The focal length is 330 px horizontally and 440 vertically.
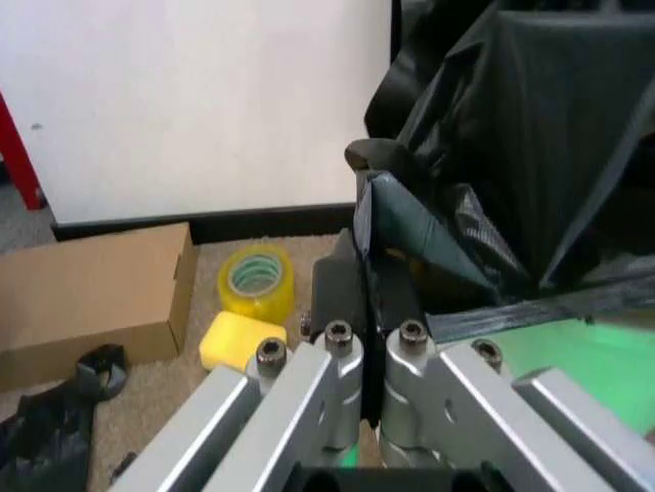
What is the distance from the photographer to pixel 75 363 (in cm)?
42.8

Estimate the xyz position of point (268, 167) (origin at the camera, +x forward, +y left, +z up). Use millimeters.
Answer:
(540, 90, 96)

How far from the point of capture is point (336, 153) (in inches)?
21.26

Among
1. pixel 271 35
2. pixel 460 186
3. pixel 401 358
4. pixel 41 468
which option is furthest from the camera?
pixel 271 35

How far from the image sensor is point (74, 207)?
54.1cm

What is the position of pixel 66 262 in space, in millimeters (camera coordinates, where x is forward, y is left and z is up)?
(489, 382, -19)

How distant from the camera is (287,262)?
48.6 centimetres

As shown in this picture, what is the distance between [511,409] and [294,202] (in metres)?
0.512

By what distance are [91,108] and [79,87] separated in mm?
24

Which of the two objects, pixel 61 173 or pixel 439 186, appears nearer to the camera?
pixel 439 186

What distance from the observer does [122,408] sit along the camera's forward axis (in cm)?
40.2

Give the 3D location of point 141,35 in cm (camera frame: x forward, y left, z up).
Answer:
(45.4, 25.0, 21.6)

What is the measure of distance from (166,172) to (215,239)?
0.359ft

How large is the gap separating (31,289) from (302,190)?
40.2 centimetres

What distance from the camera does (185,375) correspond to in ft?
1.386

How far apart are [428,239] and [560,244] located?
5.0 centimetres

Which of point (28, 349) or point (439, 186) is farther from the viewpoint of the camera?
point (28, 349)

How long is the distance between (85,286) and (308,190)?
0.340m

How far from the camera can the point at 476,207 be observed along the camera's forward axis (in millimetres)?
140

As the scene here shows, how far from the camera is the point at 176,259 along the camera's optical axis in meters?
0.478

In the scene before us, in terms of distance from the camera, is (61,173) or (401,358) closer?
(401,358)

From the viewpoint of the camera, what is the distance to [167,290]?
44.4cm

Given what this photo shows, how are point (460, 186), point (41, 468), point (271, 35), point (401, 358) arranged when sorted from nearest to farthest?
1. point (401, 358)
2. point (460, 186)
3. point (41, 468)
4. point (271, 35)
